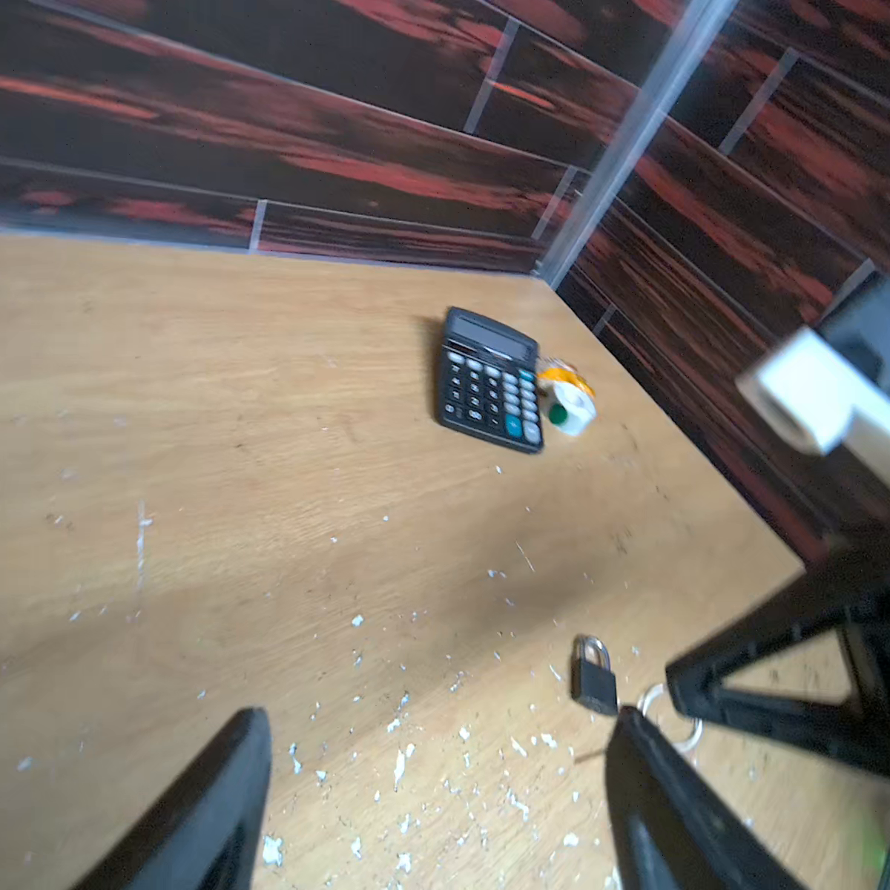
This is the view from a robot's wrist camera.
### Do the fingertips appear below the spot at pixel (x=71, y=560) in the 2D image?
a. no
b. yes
b

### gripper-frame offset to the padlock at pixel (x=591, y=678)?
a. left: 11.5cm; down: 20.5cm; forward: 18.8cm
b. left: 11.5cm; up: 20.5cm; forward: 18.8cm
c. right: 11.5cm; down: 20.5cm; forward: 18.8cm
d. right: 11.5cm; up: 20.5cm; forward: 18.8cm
c

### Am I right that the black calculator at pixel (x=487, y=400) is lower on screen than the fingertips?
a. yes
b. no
b

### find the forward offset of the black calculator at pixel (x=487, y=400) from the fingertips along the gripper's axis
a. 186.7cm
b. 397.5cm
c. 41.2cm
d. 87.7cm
c

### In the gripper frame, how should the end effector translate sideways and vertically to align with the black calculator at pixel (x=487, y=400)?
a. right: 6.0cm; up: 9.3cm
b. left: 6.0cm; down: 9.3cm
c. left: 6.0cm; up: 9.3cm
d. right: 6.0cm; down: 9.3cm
d

